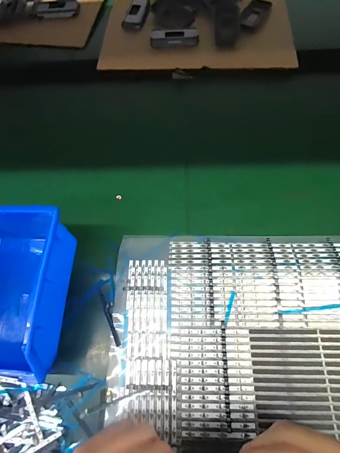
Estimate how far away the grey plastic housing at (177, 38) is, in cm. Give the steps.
Edges: (150, 39), (198, 37)
Real size ≈ 7.7 cm
Size in the image = √((198 - 150)² + (39 - 37)²) = 48 px
Focal length ≈ 270 px
Distance from the camera = focal length · real size / size in the image = 270 · 7.7 / 48 = 43.3 cm
